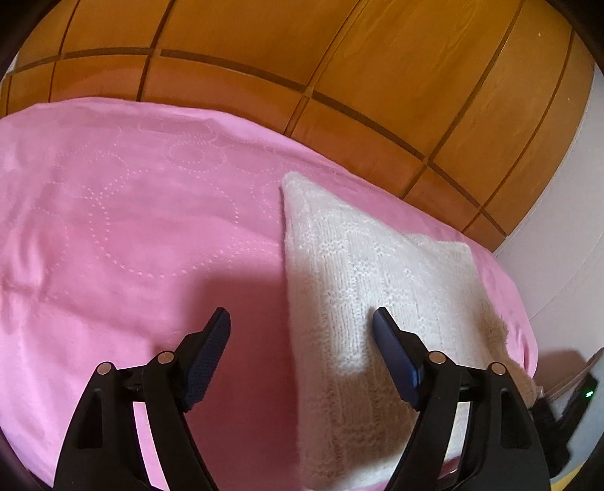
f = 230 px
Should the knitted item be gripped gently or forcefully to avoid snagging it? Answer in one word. Gently
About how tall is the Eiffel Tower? The Eiffel Tower is about 330 metres tall.
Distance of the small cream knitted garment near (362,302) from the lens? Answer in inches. about 5.1 in
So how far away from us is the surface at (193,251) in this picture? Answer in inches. about 7.3 in
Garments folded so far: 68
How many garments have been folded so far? So far, 68 garments have been folded.
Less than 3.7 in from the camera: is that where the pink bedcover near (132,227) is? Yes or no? no
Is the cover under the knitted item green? No, it's pink.
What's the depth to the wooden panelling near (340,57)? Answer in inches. about 14.4 in
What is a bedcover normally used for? It is spread over a bed to keep it clean, warm and tidy.
